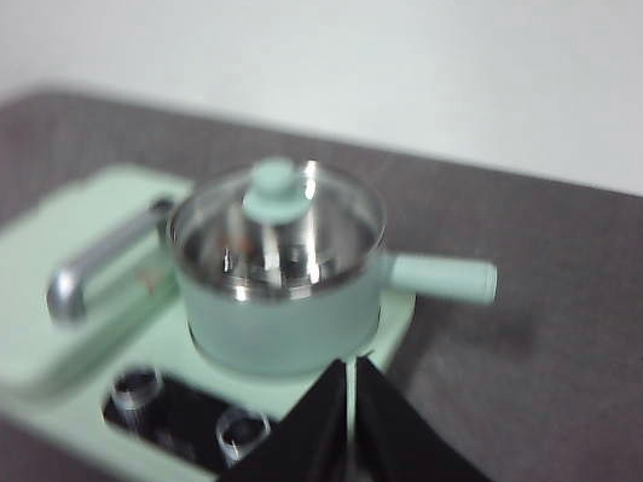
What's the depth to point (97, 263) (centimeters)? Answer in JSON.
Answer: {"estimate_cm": 40.1}
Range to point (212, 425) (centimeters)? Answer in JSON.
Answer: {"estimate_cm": 36.1}
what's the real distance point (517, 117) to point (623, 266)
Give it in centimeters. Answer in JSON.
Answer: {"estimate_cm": 23.8}
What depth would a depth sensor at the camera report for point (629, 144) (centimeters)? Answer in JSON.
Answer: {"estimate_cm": 65.2}
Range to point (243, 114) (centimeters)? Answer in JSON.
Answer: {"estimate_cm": 89.6}
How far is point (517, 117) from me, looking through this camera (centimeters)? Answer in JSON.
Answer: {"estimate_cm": 69.7}
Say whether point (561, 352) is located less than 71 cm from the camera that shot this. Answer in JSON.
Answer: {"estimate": true}
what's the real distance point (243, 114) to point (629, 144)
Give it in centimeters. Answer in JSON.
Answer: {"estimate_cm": 56.4}
